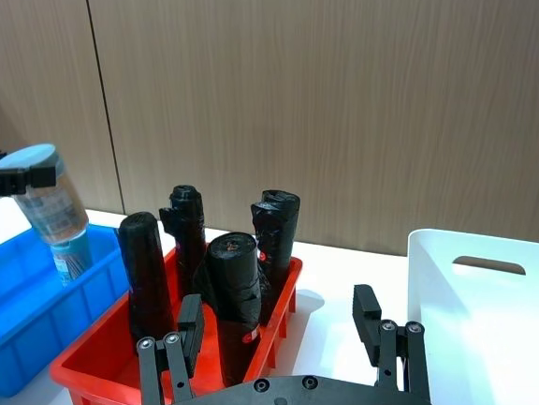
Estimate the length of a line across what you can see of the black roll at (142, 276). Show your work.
Actual size: about 3.6 cm
Edge pixels: (128, 279), (164, 273)
Size in pixels = sqrt((164 - 128)^2 + (279 - 273)^2) = 36 px
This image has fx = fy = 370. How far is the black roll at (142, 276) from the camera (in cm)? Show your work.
Distance from the camera = focal length * actual size / size in pixels = 370 * 3.6 / 36 = 37.0 cm
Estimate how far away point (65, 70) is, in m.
0.684
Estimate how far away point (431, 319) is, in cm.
46.3
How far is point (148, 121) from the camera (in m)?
0.669
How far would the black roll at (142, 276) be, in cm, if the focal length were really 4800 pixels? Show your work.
Distance from the camera = focal length * actual size / size in pixels = 4800 * 3.6 / 36 = 480.0 cm
